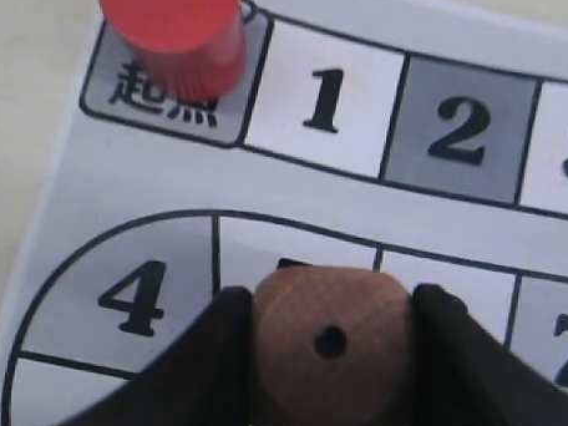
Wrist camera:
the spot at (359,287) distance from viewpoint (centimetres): 11
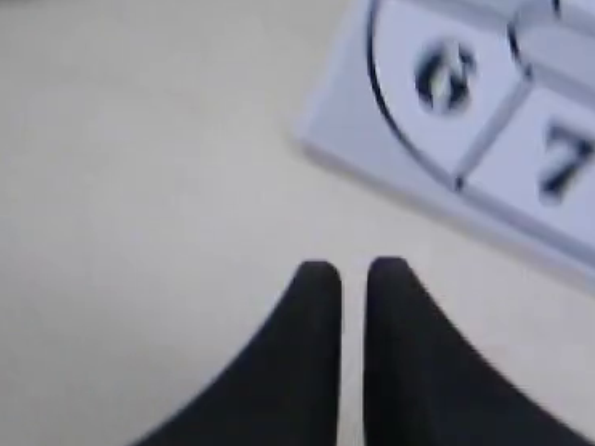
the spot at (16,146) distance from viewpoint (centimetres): 28
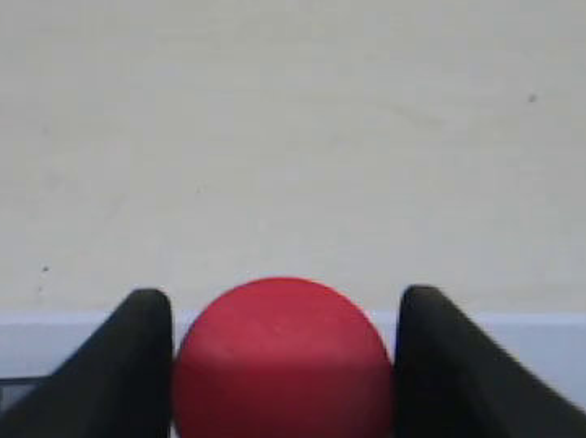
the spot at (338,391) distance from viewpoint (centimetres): 12
